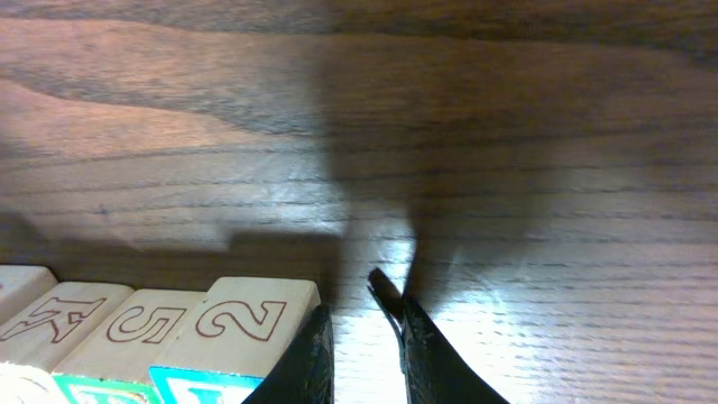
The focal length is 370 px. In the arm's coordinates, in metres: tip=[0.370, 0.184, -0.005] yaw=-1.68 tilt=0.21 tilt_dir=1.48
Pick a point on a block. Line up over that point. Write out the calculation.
Block: pixel (210, 368)
Going straight down, the gripper lands at: (359, 319)
Offset right in the image: about -0.025 m
Offset up in the image: about 0.009 m, after correcting for the viewing angle (in raw pixels, the point is below the landing spot)
Image right, in the arm's axes = (cos(yaw), sin(yaw)) = (cos(-1.68), sin(-1.68)) = (-0.109, -0.994)
Image up, in the arm's axes = (-sin(yaw), cos(yaw)) = (0.994, -0.109)
Move = offset right * image right + offset up * image up = -0.025 * (-0.109, -0.994) + 0.009 * (0.994, -0.109) = (0.012, 0.024) m
New position = tip + move = (0.370, 0.184) + (0.012, 0.024) = (0.382, 0.208) m
Distance to move = sqrt(0.012^2 + 0.024^2) = 0.027 m
Lined up before the move (within 0.02 m)? 0.027 >= 0.02, so no
